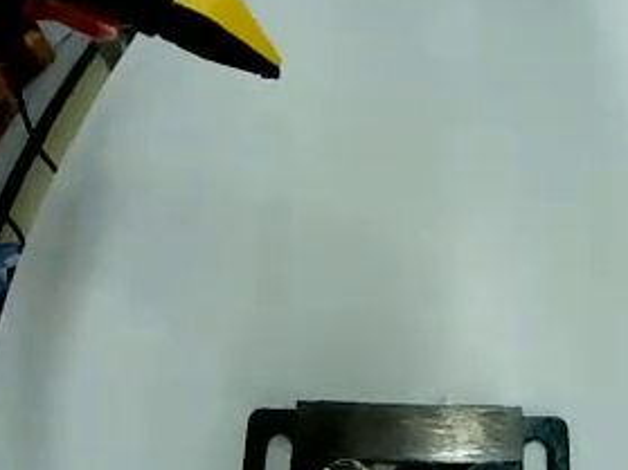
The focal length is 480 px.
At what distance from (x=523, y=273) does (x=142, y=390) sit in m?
0.197

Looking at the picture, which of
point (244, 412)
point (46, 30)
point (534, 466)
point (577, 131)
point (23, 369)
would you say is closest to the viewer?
point (534, 466)

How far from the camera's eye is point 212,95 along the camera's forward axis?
0.325m

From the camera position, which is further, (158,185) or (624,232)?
(158,185)

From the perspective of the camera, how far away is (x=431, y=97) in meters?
0.291

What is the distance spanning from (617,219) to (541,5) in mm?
225

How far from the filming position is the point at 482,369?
0.196 meters

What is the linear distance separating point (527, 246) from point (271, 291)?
0.431ft

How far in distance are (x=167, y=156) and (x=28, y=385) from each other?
0.166m

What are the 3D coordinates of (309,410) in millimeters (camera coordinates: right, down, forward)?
(-3, 61, 158)

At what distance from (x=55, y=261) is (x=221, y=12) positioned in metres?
0.197

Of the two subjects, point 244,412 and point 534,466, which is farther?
point 244,412

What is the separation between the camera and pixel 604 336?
19.3cm

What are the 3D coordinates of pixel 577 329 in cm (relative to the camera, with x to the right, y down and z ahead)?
(12.3, 4.4, 19.7)

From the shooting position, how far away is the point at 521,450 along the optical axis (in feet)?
0.447

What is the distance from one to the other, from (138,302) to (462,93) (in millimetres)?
233

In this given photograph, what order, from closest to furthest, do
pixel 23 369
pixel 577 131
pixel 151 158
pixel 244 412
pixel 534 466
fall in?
pixel 534 466
pixel 244 412
pixel 23 369
pixel 577 131
pixel 151 158

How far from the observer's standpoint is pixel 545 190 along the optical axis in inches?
9.50

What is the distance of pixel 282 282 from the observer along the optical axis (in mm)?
236

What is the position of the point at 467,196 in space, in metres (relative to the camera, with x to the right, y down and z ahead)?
(0.081, -0.021, 0.246)

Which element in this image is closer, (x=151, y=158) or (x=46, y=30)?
(x=151, y=158)

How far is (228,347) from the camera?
0.221 metres

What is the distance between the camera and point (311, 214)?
25.5 centimetres
